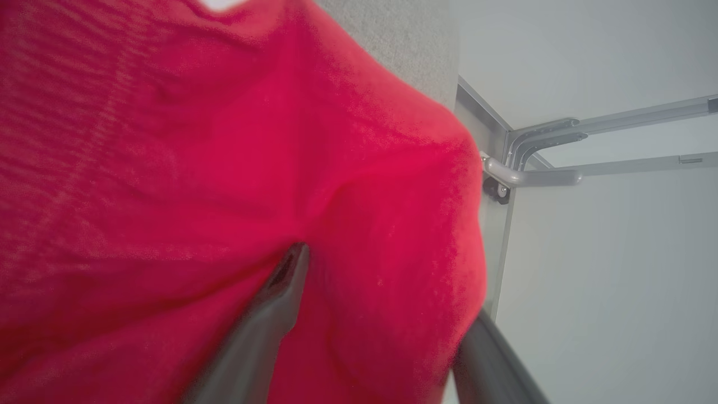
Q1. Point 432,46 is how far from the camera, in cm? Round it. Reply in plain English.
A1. The distance between the lens and point 432,46 is 19 cm.

